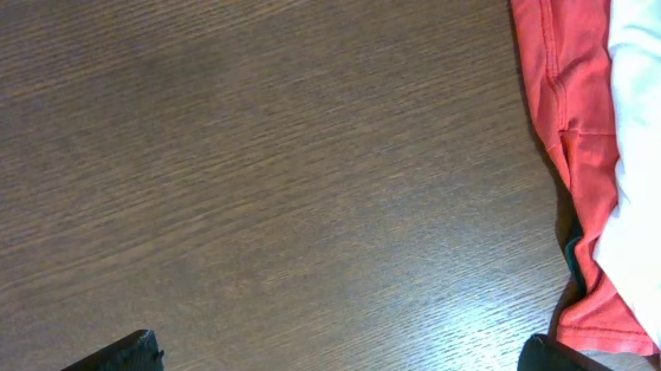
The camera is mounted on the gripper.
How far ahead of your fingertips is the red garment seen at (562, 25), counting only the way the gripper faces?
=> 17.8 centimeters.
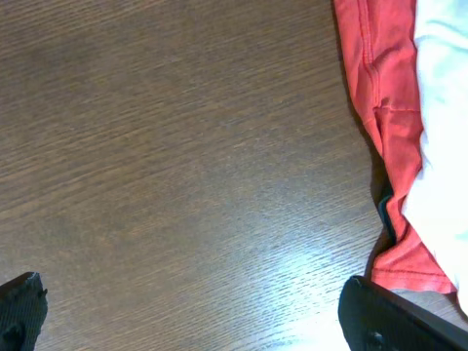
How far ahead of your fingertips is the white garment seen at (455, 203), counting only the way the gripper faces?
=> 13.1 centimeters.
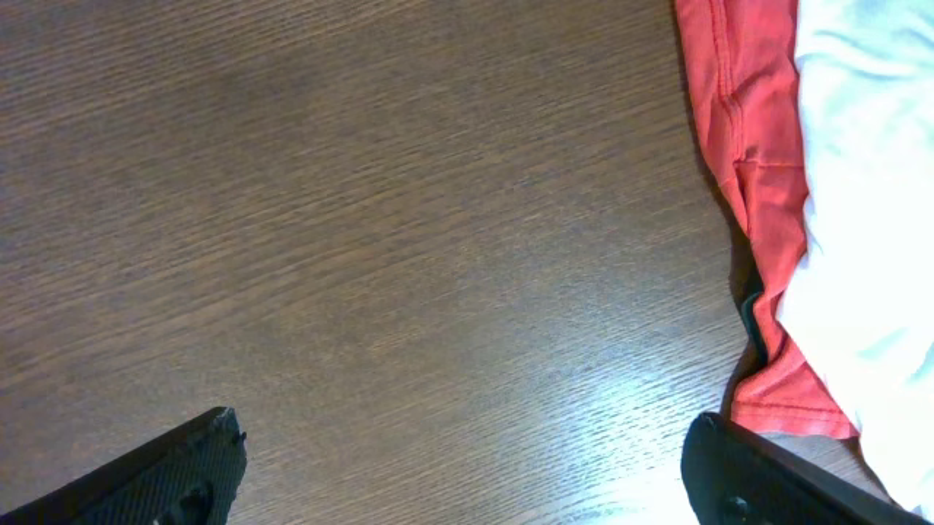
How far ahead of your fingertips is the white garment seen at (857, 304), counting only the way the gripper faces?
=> 13.1 centimeters.
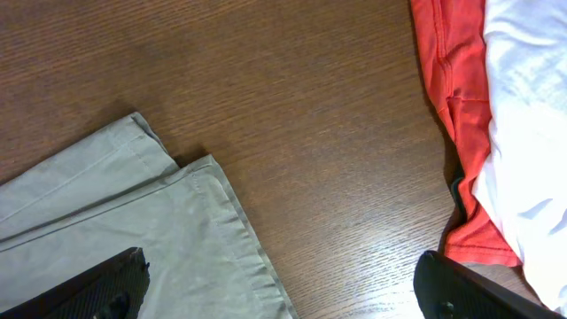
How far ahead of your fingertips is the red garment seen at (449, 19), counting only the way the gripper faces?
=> 17.8 centimeters.
